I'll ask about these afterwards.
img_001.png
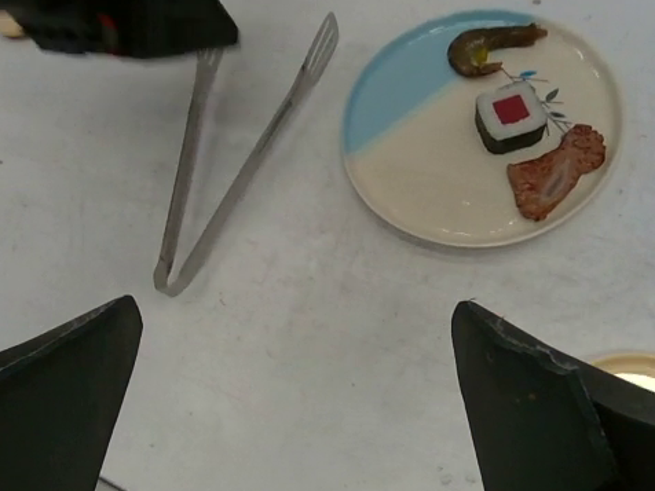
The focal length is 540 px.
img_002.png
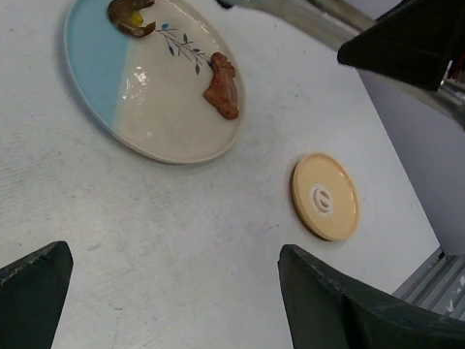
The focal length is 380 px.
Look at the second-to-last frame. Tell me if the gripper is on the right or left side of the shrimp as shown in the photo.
left
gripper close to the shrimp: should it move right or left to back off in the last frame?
right
